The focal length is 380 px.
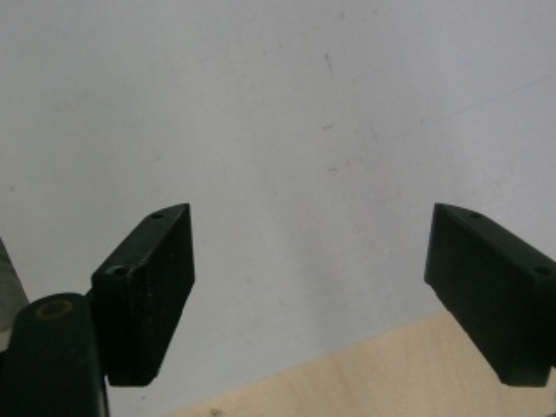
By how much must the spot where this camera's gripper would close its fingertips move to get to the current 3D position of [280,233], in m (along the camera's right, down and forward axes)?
(-0.006, 0.010, 0.135)

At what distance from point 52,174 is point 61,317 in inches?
8.10

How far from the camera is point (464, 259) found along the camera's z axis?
8.8 centimetres

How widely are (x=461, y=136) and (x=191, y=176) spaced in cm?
17.8

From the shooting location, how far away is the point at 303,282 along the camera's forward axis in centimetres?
25.0

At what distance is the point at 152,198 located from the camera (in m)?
0.24

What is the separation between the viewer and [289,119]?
242 millimetres

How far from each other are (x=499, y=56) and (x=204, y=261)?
0.23 meters

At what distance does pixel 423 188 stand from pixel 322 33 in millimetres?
119

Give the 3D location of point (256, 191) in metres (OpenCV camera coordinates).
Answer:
(-0.014, -0.011, 0.244)

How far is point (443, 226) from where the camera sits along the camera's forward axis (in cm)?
9.9

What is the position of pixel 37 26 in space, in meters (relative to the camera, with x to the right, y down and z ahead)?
(-0.149, -0.112, 0.231)

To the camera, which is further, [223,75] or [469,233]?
[223,75]

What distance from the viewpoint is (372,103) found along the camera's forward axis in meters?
0.24

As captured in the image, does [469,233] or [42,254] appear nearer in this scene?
[469,233]

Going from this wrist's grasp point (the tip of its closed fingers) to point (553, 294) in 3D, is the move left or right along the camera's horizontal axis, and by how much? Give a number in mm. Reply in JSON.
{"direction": "right", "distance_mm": 41}

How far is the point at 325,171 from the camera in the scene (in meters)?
0.25

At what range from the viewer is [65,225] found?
0.24 meters

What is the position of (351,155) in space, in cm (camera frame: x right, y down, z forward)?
(4.8, -3.4, 24.6)

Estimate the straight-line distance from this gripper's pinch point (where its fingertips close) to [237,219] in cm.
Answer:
13.7

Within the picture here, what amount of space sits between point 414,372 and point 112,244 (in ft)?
0.73

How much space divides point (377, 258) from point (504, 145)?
113 millimetres

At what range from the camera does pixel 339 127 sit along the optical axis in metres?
0.24

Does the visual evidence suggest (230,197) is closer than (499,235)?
No

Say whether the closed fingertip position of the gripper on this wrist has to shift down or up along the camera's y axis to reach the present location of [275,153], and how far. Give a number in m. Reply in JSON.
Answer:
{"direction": "up", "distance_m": 0.042}
